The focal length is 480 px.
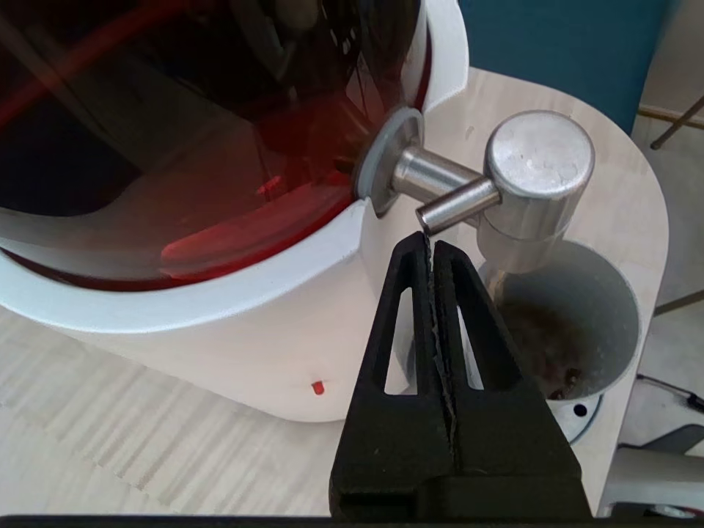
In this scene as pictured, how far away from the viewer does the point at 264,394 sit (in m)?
0.237

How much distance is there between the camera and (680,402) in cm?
96.7

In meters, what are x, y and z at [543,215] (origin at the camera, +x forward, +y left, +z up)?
(0.113, -0.046, 0.012)

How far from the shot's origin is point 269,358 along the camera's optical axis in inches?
7.11

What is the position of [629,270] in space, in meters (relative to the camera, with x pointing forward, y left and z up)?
(0.363, -0.218, -0.005)

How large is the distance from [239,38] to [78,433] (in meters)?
0.385

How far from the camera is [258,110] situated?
111mm

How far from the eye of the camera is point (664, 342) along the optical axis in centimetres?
103.2

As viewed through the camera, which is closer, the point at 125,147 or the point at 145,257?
the point at 125,147

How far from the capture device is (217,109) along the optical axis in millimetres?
106

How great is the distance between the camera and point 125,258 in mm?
131

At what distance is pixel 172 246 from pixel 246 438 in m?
0.269

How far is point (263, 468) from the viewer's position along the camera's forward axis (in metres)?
0.349

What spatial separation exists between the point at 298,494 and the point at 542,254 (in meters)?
0.278

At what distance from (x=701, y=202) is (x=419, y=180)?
1.336m

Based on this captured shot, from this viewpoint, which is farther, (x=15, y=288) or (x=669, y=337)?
(x=669, y=337)

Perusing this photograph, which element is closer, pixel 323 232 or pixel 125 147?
pixel 125 147

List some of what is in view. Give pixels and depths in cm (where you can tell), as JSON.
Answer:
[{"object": "small metal lever", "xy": [456, 206], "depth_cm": 11.2}, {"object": "cup", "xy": [571, 329]}, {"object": "dispenser tap", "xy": [532, 183], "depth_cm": 10.7}]
